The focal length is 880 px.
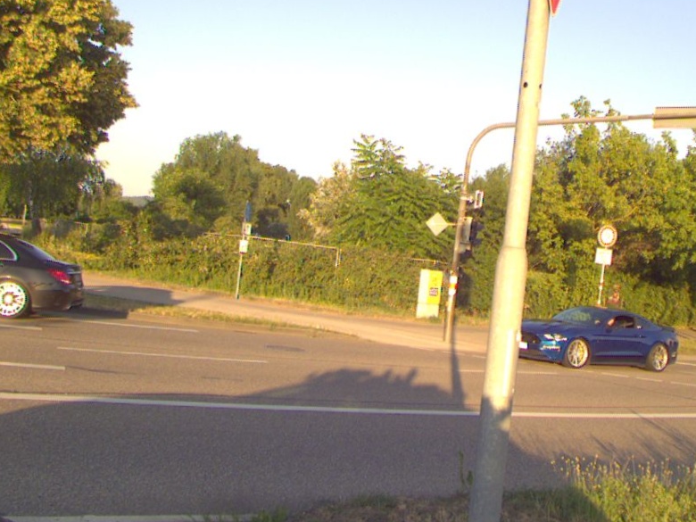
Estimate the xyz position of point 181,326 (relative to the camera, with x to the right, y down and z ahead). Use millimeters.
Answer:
(-3481, 1335, 18863)

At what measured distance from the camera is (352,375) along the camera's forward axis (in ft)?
43.6

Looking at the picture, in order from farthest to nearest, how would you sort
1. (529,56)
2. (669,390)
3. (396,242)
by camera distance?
(396,242) > (669,390) > (529,56)

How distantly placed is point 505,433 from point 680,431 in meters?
3.00

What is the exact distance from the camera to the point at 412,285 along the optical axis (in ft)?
100

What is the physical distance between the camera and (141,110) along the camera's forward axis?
23299mm

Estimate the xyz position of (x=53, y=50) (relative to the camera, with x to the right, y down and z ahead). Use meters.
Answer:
(-6.09, -4.22, 18.82)

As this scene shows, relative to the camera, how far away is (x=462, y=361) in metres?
17.8

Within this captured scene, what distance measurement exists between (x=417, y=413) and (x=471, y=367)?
21.9ft

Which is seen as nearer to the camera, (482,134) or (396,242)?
(482,134)

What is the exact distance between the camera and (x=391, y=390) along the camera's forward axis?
1200 cm

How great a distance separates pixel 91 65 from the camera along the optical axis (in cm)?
2198

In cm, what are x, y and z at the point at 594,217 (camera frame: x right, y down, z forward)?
(930, -158, 3260)

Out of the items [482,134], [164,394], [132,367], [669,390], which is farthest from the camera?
[482,134]

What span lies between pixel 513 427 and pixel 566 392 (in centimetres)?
467

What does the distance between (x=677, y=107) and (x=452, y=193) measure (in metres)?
14.3

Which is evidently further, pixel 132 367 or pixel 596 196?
pixel 596 196

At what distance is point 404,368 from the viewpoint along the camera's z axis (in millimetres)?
15263

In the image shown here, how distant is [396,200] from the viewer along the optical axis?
1218 inches

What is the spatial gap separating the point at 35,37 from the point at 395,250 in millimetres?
15378

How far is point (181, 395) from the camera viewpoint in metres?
9.47

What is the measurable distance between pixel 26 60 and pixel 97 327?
19.6 ft

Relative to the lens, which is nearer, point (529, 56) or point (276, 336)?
point (529, 56)
